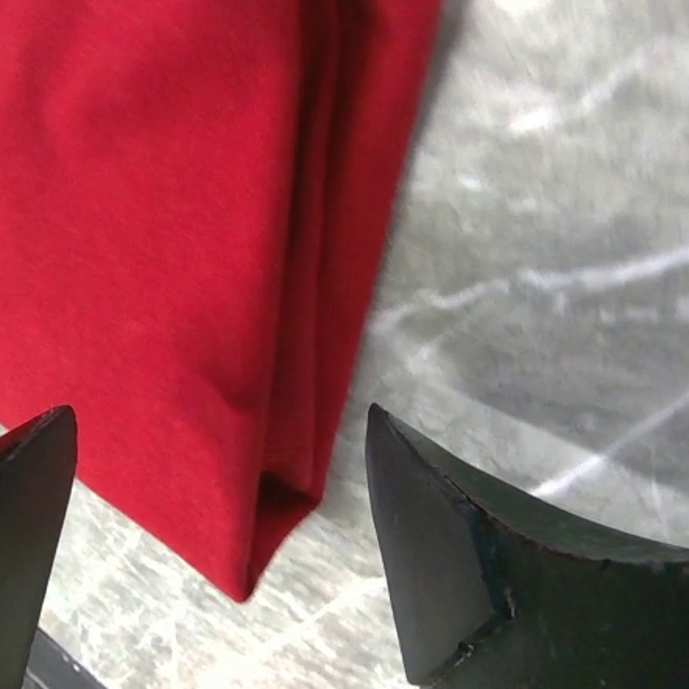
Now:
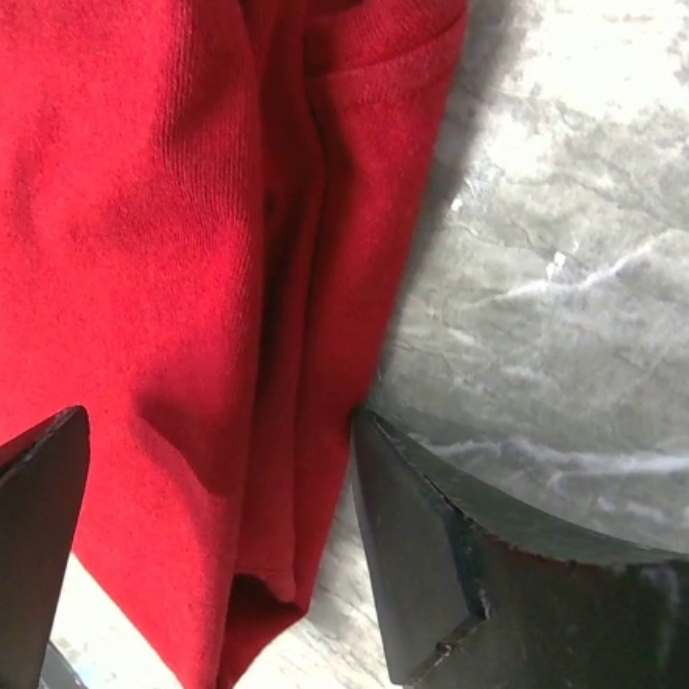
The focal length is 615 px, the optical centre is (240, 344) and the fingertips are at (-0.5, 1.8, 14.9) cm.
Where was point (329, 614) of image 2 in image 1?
[342, 502]
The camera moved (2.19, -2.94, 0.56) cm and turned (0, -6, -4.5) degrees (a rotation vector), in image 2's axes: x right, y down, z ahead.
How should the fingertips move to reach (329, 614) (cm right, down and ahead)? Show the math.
Match in image 1: (342, 502)
Lens distortion: small
Corrected for the turn = (342, 502) rotated by (0, 6, 4.5) degrees = (396, 516)
Disparity in y = 516 - 614 = -98 px
Pixels from centre = 516 - 344 = 172 px
Depth = (focal length · move down - pixels from centre · move ahead) / disparity = (615 · (-2.94) - 172 · 0.56) / (-98) = (-1808.1 - 96.32) / (-98) = -1904.42 / (-98) = 19.4 cm
Right of the camera = (x - centre x) · depth / focal length = (329 - 240) · 19.4 / 615 = 2.8 cm
Down from the camera = (y - centre y) · depth / focal length = (614 - 344) · 19.4 / 615 = 8.5 cm
Offset = (right, down, depth) - fingertips = (2.8, 8.5, 19.4) - (-0.5, 1.8, 14.9) = (3.3, 6.7, 4.5) cm
Is that point where the fingertips would close? no
